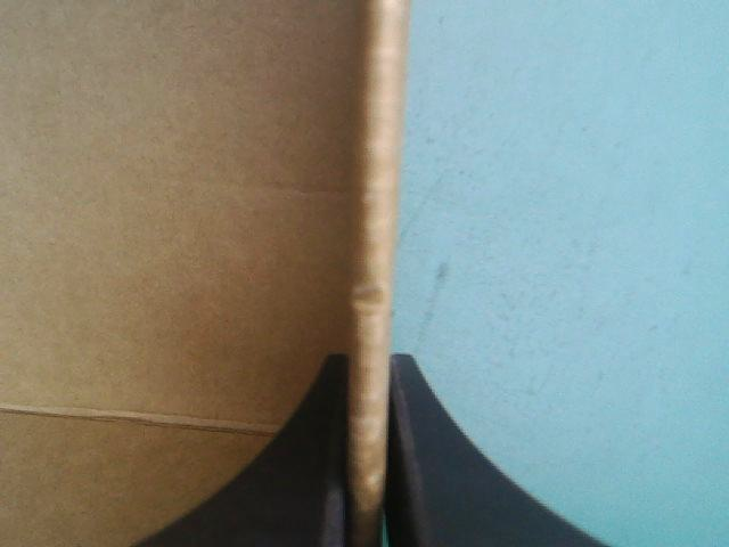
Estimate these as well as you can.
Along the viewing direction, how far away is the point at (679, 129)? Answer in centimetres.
Roughly 34.2 centimetres from the viewpoint.

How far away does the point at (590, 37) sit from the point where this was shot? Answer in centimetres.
Approximately 33.7 centimetres.

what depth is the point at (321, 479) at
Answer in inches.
Around 2.9 inches.

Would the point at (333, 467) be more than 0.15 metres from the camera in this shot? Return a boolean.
False

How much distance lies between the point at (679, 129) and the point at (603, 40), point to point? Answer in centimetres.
Straight line: 7.1 centimetres.

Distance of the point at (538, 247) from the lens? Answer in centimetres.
The point at (538, 247) sits about 33.2 centimetres away.

